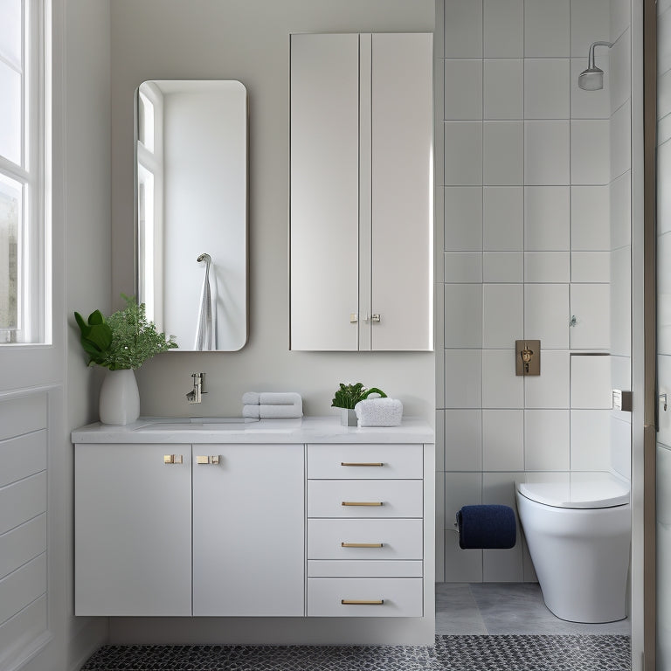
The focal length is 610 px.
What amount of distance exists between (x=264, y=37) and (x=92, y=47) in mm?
640

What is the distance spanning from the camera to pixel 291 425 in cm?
220

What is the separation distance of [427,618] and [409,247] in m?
1.35

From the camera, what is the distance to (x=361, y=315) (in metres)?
2.33

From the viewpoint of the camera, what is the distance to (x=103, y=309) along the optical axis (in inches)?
92.4

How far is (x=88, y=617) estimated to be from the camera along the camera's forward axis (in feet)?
7.07

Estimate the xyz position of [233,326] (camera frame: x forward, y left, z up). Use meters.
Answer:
(2.38, 0.40, 0.04)

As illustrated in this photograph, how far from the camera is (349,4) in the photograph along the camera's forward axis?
2369 millimetres

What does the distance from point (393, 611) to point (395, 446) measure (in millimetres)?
543

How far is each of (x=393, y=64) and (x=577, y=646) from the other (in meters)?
2.23

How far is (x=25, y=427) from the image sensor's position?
5.95ft

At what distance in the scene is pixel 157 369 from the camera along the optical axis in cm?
243

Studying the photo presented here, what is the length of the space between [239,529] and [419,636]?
0.78 m

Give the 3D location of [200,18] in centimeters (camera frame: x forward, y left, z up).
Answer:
(239, 53, 124)

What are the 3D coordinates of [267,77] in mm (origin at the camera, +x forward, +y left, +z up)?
(2395, 265, 1010)

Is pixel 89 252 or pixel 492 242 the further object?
pixel 492 242

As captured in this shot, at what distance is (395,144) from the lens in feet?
7.60

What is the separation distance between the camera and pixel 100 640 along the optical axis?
2225 mm

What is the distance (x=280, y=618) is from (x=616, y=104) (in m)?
2.49

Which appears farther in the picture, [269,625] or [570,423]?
[570,423]
